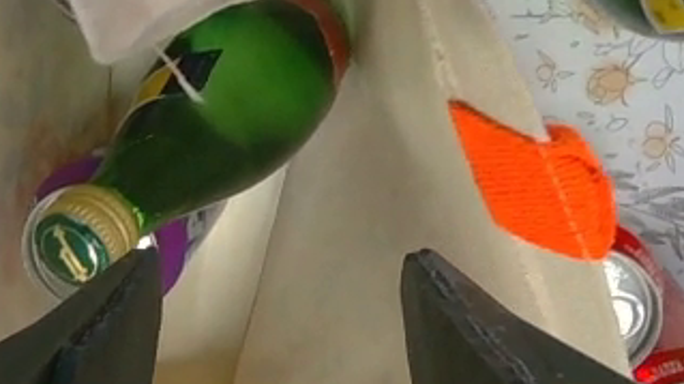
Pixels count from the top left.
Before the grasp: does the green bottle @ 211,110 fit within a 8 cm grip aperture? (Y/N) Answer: Y
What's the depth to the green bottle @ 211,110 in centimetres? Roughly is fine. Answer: 29 cm
